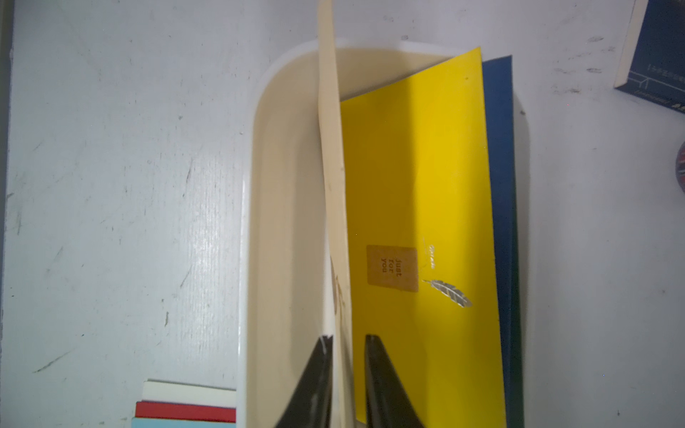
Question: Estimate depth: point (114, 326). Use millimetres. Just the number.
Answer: 182

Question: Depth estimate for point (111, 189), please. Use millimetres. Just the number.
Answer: 181

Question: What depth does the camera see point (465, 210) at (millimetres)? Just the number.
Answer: 131

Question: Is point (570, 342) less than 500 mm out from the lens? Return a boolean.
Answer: True

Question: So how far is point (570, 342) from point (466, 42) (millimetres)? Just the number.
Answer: 257

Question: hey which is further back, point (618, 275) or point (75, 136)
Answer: point (618, 275)

